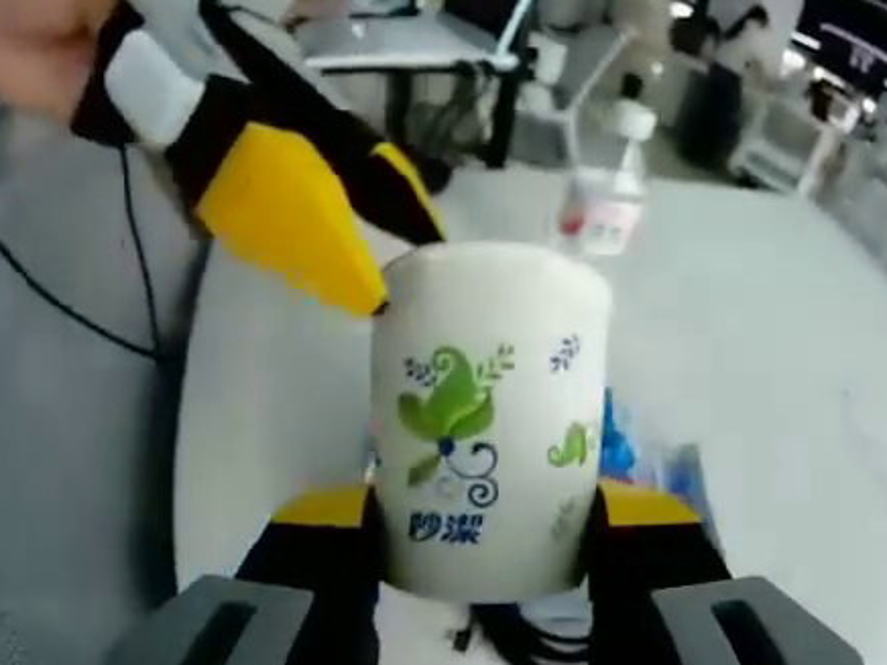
1. Looking at the picture, what's the actual width of the cup (inches)?
2.2in
2. How far from the camera would you say the cup is (inches)?
3.3in
